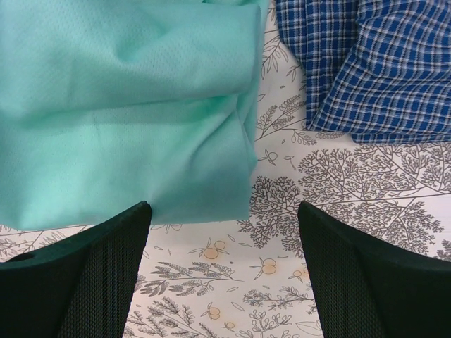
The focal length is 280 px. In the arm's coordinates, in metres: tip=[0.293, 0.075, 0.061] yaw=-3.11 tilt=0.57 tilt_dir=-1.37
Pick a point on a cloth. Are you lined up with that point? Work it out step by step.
Cloth: pixel (129, 96)
Where the gripper would land: (225, 199)
Gap right in the picture ≈ -0.040 m
Gap up in the picture ≈ 0.058 m
Picture right, in the arm's axes = (cos(yaw), sin(yaw)) = (cos(-3.11), sin(-3.11)) = (-1.000, -0.032)
Picture up, in the arm's axes = (-sin(yaw), cos(yaw)) = (0.032, -1.000)
Move = gap right × picture right + gap up × picture up = -0.040 × (-1.000, -0.032) + 0.058 × (0.032, -1.000) = (0.042, -0.057) m
Goal = tip + move = (0.293, 0.075) + (0.042, -0.057) = (0.335, 0.018) m
Length of the move = √(0.042² + (-0.057)²) = 0.071 m
Lined up (within 0.02 m)? 0.071 ≥ 0.02, so no
